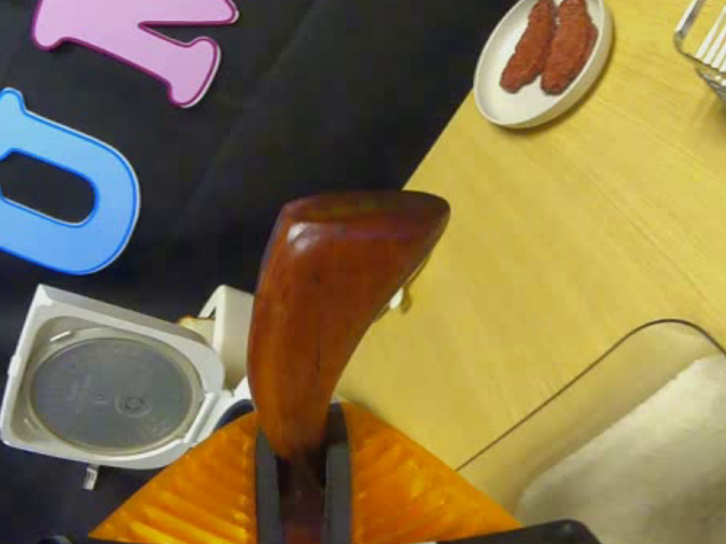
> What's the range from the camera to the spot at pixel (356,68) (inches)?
It's about 26.9 inches away.
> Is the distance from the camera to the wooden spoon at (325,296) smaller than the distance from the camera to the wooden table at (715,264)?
yes
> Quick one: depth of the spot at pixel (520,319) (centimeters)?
Close to 46.0 centimeters.
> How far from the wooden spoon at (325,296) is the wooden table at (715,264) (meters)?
I'd say 0.321 meters.
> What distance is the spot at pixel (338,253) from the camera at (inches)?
About 3.7 inches from the camera.
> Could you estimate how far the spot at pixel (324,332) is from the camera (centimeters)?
Its depth is about 10.3 centimeters.
